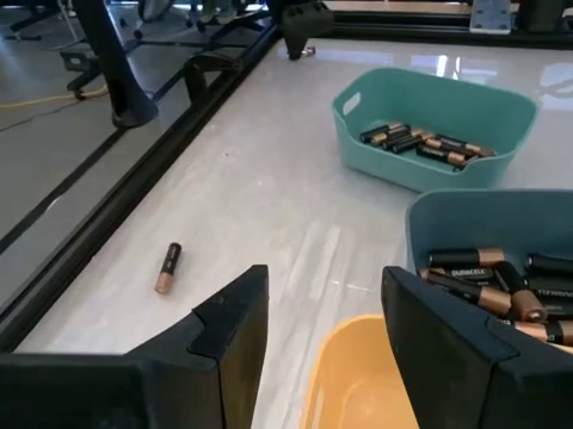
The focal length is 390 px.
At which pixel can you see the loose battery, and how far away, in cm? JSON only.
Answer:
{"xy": [170, 267], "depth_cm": 29.6}

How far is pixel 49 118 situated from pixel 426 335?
279.5 cm

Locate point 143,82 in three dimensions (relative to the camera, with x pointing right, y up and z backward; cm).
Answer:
(-96.8, 89.2, -260.1)

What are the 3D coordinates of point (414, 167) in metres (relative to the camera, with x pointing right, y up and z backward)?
(0.106, 0.039, -0.323)

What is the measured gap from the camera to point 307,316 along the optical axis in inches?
10.58

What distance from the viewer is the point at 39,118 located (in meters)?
2.368

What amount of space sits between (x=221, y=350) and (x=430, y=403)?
4.5 centimetres

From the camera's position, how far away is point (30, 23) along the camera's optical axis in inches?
136.98

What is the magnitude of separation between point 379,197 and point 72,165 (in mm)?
2022

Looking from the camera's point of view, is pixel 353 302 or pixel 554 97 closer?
pixel 353 302

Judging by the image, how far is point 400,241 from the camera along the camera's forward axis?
1.011 ft

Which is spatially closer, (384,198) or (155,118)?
(384,198)

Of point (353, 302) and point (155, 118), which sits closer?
point (353, 302)

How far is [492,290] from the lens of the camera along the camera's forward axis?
0.768ft

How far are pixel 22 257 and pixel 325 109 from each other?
1.566 meters

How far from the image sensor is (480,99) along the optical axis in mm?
369

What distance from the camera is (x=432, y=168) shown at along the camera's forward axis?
31.1 centimetres

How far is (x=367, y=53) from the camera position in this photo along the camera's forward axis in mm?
550
